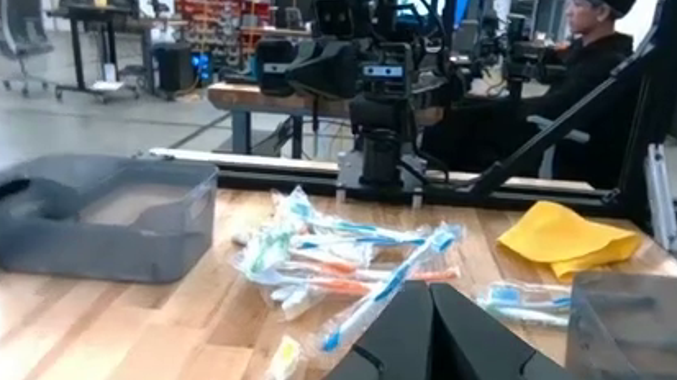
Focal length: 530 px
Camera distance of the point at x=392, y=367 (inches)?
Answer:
2.7 in
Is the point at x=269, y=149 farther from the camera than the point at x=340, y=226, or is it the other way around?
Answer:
the point at x=269, y=149
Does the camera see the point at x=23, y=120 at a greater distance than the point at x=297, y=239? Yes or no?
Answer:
yes
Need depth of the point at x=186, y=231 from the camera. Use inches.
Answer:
19.6 in
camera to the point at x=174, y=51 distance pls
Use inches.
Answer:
190.4 in
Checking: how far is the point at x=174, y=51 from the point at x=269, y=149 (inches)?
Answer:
118.1 in
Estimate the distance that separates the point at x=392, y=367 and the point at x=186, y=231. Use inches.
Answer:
17.9 in
